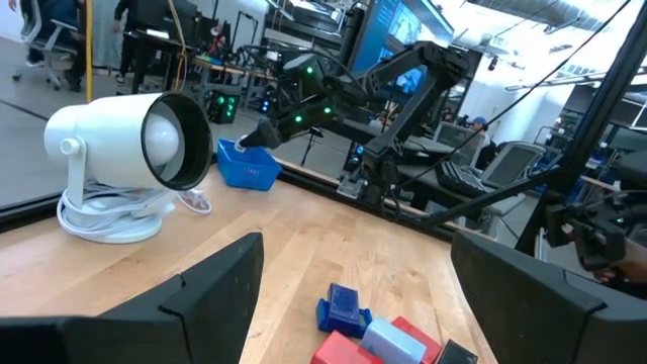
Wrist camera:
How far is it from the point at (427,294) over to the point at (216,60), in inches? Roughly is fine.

Roughly 161 in

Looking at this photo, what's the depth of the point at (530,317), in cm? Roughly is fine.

Roughly 7 cm

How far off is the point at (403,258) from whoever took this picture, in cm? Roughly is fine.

Roughly 59 cm

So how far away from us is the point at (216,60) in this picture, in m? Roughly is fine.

Roughly 3.92 m

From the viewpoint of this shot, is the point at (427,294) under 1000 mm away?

Yep

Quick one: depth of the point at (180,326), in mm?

Roughly 59 mm

